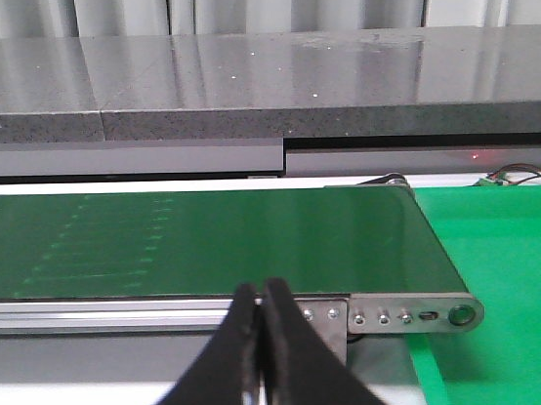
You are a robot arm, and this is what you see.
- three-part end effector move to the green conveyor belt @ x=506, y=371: right: 161mm, then down: 153mm, then forward: 153mm
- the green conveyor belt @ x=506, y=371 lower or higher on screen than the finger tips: lower
